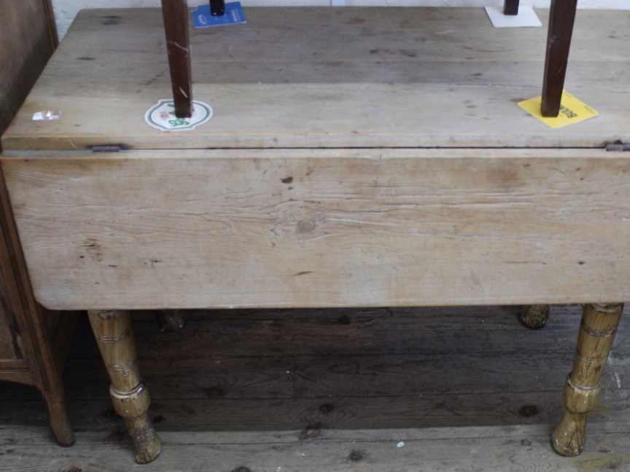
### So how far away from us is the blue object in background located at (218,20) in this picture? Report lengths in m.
2.08 metres.

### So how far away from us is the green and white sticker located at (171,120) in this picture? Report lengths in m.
1.73 metres.

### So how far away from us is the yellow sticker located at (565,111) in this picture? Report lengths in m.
1.76 metres.

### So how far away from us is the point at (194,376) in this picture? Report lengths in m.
2.23 metres.

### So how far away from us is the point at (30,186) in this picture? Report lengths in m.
1.70 metres.

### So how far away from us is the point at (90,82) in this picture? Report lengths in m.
1.84 metres.

